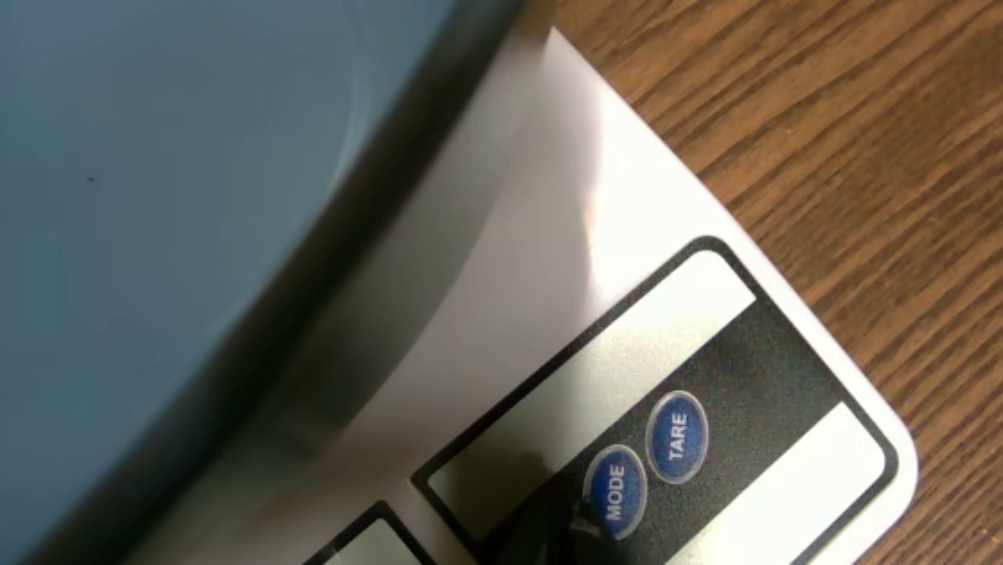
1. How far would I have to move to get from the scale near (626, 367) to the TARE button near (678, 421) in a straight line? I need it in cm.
Measured in 3D, the distance from the scale near (626, 367) to the TARE button near (678, 421) is 1.3cm.
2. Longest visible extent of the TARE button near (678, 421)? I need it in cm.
At its longest, the TARE button near (678, 421) measures roughly 1.6cm.
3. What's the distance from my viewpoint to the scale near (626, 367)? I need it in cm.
From the viewpoint of this photo, the scale near (626, 367) is 10.2cm away.
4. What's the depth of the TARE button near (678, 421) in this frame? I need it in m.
In this image, the depth of the TARE button near (678, 421) is roughly 0.102m.
